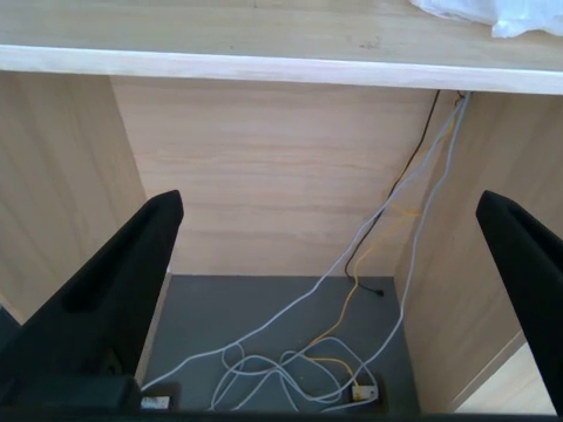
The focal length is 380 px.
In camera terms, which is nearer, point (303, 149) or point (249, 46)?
point (249, 46)

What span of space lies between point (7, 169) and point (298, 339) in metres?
0.843

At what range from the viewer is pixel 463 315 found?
0.812 meters

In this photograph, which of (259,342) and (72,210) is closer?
(72,210)

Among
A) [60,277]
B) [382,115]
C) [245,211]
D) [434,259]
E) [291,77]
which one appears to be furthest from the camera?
[245,211]

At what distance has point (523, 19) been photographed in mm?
298

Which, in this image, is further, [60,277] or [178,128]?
[178,128]

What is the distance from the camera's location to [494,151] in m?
0.708

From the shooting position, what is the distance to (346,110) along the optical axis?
862mm

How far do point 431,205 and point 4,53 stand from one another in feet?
2.934

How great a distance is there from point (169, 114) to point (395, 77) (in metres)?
0.676

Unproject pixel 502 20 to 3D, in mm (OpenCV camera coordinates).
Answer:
(172, -148, 302)

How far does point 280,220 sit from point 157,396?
0.560 metres

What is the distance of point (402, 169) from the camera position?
968mm

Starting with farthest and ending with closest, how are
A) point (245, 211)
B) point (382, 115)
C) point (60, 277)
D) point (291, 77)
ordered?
point (245, 211)
point (382, 115)
point (60, 277)
point (291, 77)

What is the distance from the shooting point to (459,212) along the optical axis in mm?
840

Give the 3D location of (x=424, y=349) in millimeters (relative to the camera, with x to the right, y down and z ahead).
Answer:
(377, 368, 1016)

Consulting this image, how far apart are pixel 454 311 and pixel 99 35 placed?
0.827 meters

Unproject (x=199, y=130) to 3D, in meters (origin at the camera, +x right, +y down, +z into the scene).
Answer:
(-0.178, -0.176, 0.906)

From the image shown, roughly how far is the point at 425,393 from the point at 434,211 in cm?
47.3

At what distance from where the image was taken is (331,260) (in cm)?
122.8

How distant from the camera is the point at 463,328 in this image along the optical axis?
2.659 ft

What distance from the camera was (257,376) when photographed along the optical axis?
1084 millimetres
